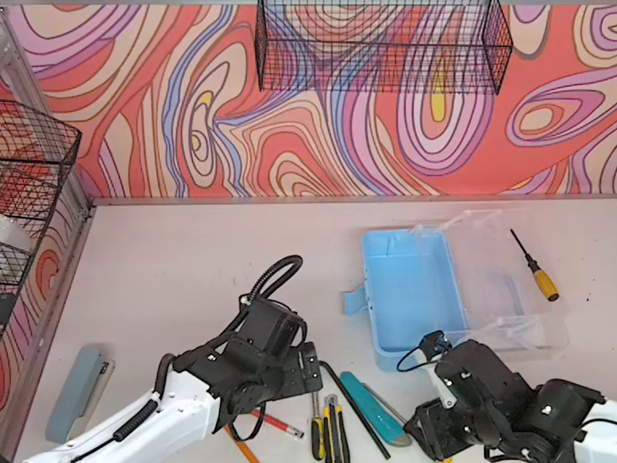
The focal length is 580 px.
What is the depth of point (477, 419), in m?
0.668
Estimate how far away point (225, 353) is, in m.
0.666
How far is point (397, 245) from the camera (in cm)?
111.2
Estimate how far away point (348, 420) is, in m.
0.926
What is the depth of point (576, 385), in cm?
59.4
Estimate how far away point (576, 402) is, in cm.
58.4
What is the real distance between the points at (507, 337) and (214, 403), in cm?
52.9
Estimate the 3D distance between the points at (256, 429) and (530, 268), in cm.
53.0
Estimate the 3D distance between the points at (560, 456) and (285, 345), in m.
0.315
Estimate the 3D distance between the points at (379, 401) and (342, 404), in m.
0.059
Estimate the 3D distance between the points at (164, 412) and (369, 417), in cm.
45.0
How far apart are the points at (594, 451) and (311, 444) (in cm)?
45.9
